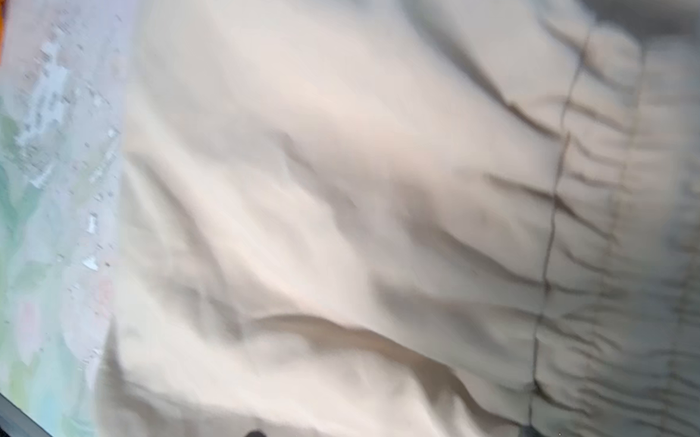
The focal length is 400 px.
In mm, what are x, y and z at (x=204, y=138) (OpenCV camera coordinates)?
(-59, -31, 171)

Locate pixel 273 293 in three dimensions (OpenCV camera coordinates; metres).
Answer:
(-0.029, 0.028, 0.161)

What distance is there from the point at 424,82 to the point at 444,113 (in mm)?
10

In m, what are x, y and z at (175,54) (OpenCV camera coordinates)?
(-0.073, -0.065, 0.178)

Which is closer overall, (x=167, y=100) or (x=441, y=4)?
(x=441, y=4)

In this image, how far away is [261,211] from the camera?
0.506ft

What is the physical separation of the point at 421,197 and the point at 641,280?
65 mm

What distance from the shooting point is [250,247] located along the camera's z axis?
162 millimetres

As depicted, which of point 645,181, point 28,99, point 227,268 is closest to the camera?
point 645,181

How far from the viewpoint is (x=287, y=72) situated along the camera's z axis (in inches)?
5.85

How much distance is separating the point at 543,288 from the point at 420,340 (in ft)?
0.136

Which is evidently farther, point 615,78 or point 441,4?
point 441,4

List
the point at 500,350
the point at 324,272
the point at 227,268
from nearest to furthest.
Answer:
the point at 500,350, the point at 324,272, the point at 227,268

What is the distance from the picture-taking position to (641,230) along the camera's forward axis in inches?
3.84

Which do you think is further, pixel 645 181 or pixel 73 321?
pixel 73 321

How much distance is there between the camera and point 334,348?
0.146 m

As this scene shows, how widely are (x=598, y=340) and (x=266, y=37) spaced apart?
0.143 m

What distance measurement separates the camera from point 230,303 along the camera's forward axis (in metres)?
0.170

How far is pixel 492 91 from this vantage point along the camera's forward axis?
0.114 m

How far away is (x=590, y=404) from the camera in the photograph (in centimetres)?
10.6

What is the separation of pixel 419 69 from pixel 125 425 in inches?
7.58

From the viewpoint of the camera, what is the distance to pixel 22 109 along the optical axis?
1.077ft

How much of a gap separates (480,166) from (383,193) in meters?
0.034
